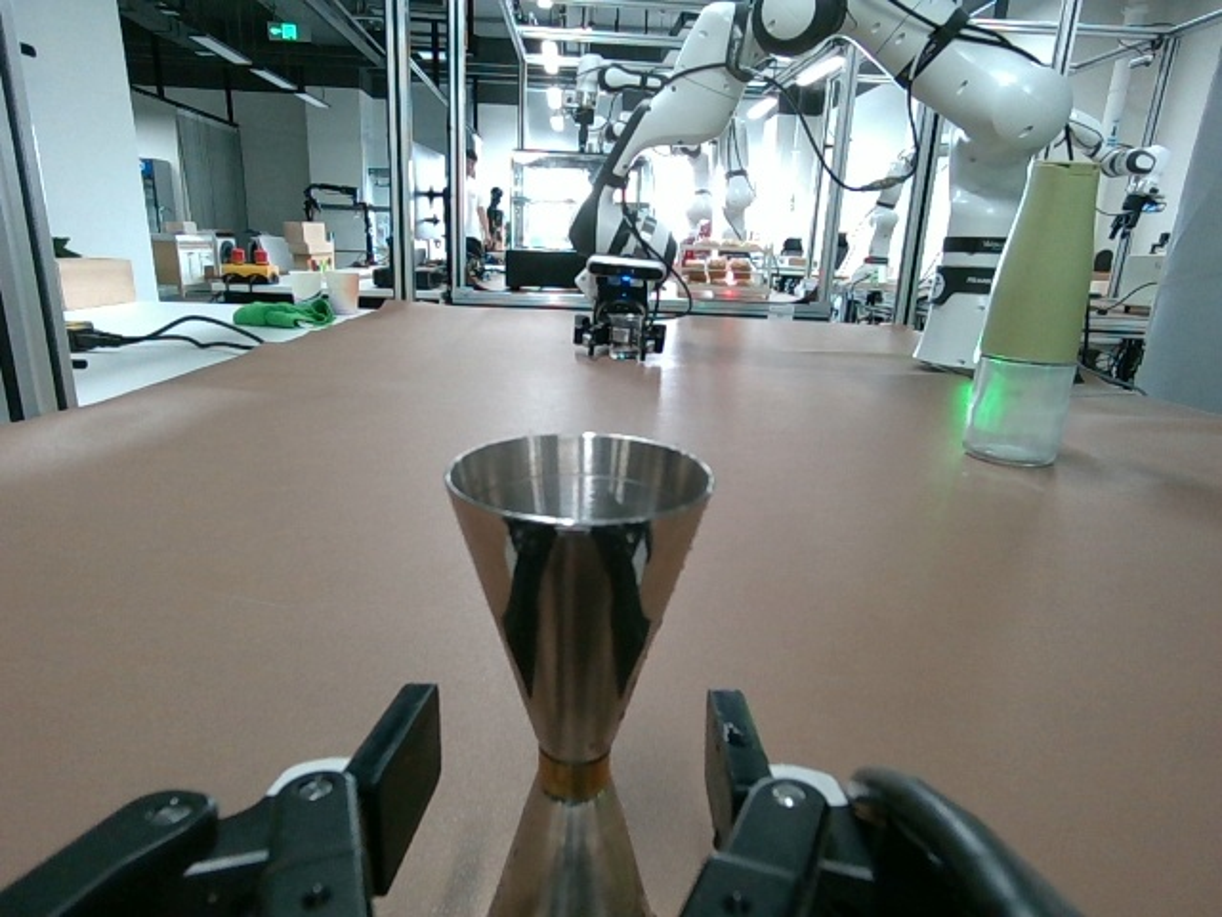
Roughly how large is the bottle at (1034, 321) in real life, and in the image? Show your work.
True span ≈ 22.7 cm
Opposite edges: (1009, 462), (1063, 163)
Apparent span = √((1063 - 1009)² + (462 - 163)²) = 304 px
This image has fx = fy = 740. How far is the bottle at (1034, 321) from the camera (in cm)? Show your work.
Depth = focal length · true span / apparent span = 740 · 22.7 / 304 = 55.3 cm
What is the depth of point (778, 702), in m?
0.268
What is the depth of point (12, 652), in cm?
27.4
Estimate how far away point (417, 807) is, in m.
0.144
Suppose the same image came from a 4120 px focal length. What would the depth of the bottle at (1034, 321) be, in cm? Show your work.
Depth = focal length · true span / apparent span = 4120 · 22.7 / 304 = 307.6 cm
